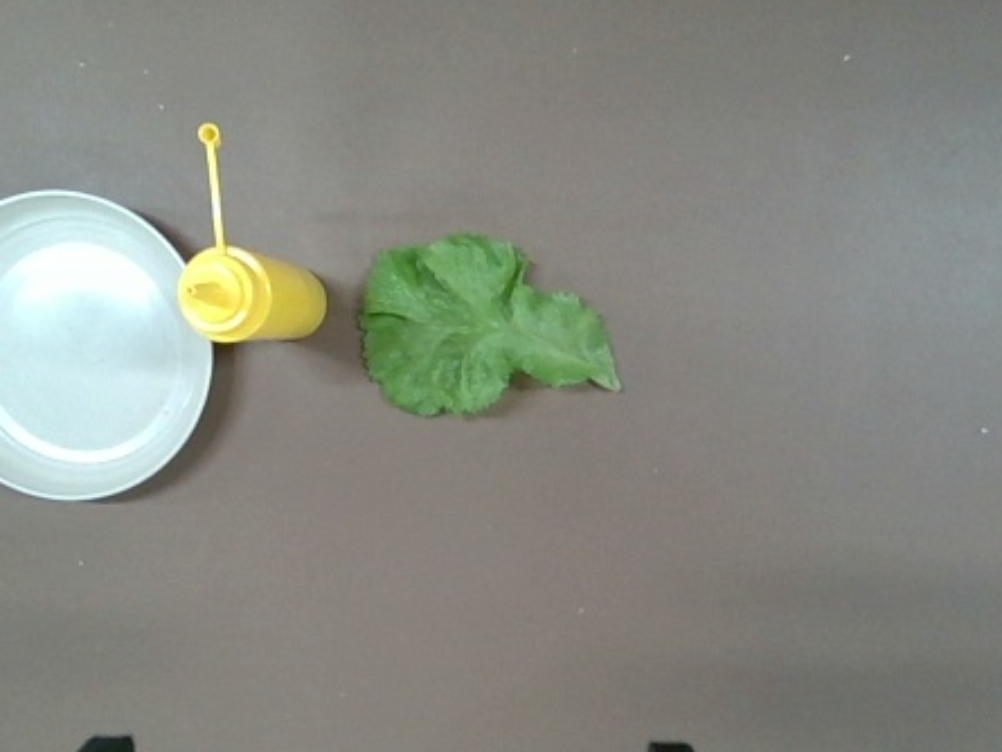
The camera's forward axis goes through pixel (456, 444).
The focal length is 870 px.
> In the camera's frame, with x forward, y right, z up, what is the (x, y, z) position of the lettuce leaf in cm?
55.5, -0.2, 8.0
